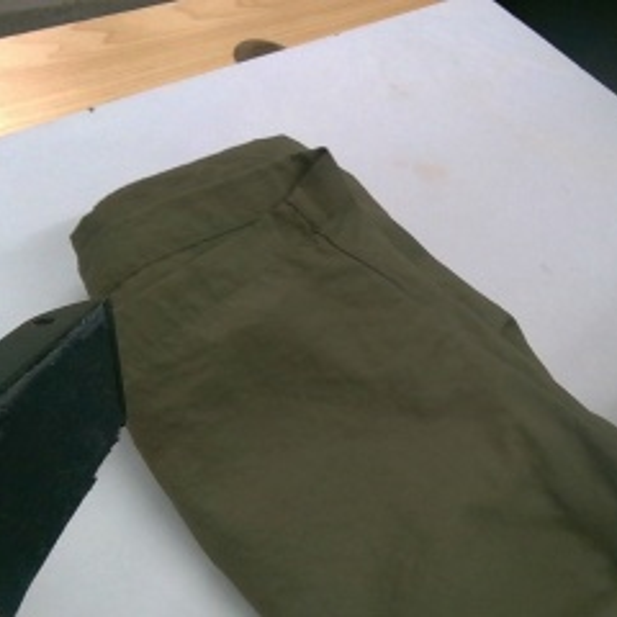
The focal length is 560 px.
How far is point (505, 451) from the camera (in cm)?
22.0
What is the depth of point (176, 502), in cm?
19.5
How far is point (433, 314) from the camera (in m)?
0.24
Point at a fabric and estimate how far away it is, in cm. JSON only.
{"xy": [394, 482], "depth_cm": 21.2}
